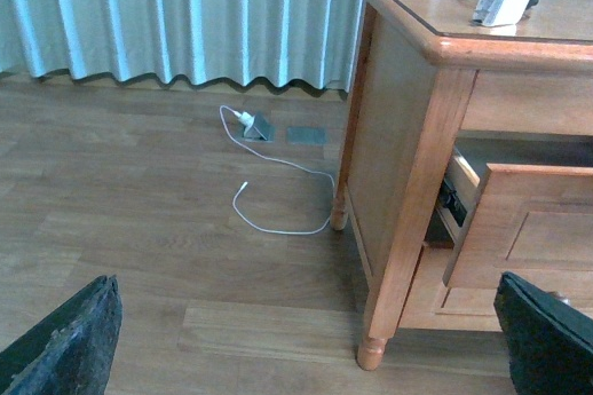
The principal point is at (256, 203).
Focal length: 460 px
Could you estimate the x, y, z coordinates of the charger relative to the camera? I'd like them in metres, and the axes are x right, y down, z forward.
(0.224, -0.183, 0.411)

